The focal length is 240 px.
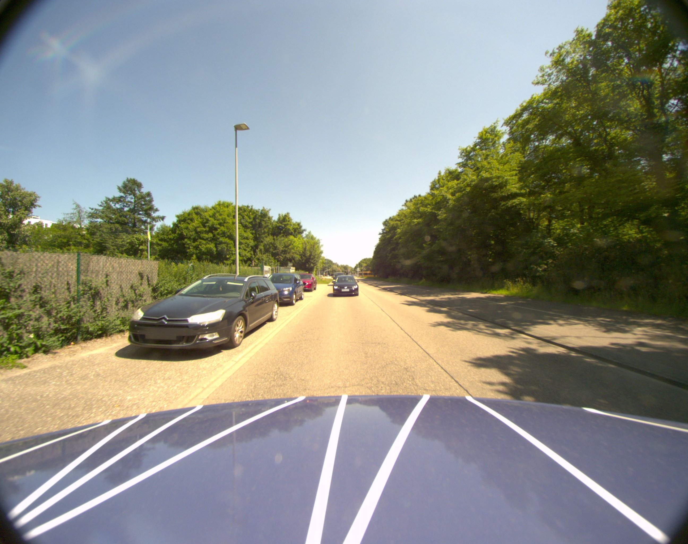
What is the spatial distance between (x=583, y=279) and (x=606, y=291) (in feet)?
10.4

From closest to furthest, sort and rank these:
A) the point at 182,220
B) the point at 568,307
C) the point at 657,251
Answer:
the point at 568,307 → the point at 657,251 → the point at 182,220

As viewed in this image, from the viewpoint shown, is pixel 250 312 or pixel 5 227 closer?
pixel 250 312

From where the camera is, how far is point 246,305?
5.75m

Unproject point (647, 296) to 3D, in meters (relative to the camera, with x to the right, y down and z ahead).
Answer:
(11.35, 0.81, 9.08)

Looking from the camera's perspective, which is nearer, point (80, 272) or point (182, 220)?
point (80, 272)

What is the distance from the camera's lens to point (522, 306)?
10.3 meters

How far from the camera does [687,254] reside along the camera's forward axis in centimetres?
891

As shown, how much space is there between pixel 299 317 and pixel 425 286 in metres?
20.1

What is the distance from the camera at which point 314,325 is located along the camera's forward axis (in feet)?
25.8

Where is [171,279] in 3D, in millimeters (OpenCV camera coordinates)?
(-5163, 134, 7161)

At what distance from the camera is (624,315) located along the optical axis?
7671 millimetres

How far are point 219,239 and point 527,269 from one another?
1425 inches

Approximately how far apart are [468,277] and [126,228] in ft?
186

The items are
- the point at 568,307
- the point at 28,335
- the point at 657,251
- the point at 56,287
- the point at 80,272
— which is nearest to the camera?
the point at 28,335

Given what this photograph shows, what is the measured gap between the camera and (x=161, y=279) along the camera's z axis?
6.95 meters

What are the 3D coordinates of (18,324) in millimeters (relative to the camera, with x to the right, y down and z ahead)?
(-5256, 794, 3891)

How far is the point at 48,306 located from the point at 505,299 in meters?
16.1

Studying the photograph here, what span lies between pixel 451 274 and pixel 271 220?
30.6m

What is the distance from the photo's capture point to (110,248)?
4155cm

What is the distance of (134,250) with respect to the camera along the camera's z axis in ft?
138

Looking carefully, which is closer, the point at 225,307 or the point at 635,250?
the point at 225,307

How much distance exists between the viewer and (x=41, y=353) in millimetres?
4109
